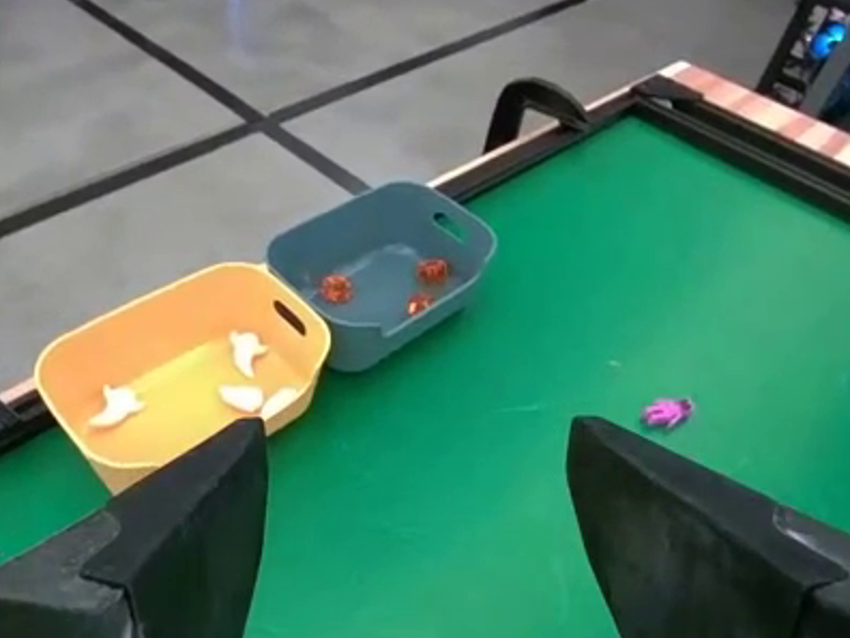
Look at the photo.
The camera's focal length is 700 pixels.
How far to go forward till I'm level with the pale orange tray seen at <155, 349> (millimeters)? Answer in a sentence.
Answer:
Ignoring sideways offset, the pale orange tray seen at <155, 349> is ahead of the fingertips along the gripper's pointing direction by 316 mm.
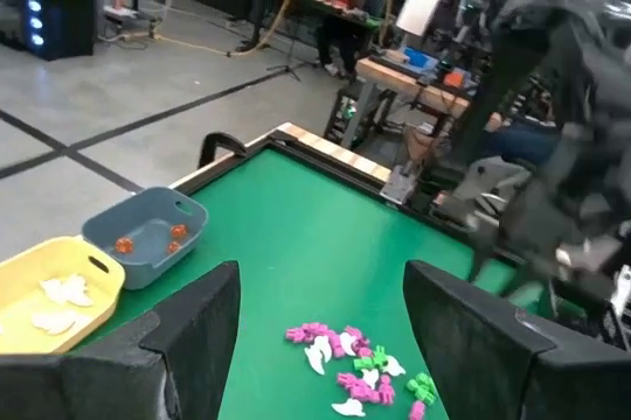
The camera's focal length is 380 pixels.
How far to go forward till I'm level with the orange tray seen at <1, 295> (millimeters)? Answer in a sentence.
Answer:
Ignoring sideways offset, the orange tray seen at <1, 295> is ahead of the fingertips along the gripper's pointing direction by 226 mm.
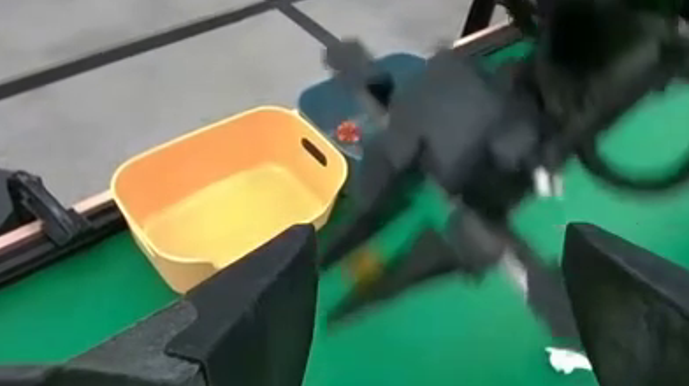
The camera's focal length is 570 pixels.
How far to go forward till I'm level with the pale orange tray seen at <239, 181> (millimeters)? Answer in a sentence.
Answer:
Ignoring sideways offset, the pale orange tray seen at <239, 181> is ahead of the fingertips along the gripper's pointing direction by 339 mm.
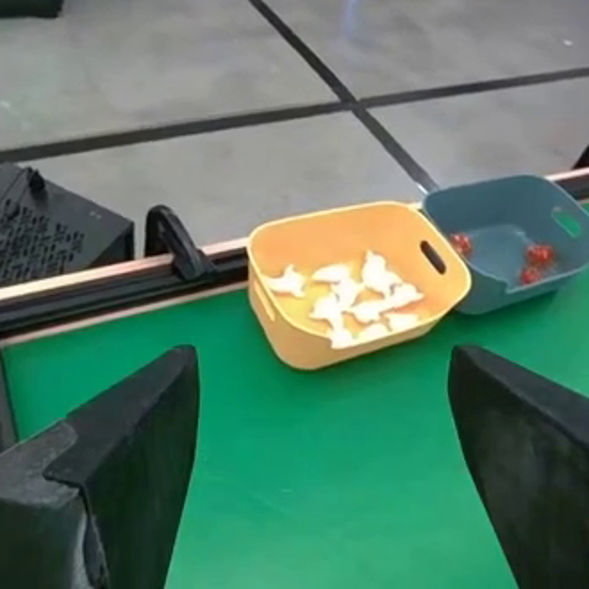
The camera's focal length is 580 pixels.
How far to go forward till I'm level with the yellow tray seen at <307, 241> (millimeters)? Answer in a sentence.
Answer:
Ignoring sideways offset, the yellow tray seen at <307, 241> is ahead of the fingertips along the gripper's pointing direction by 340 mm.
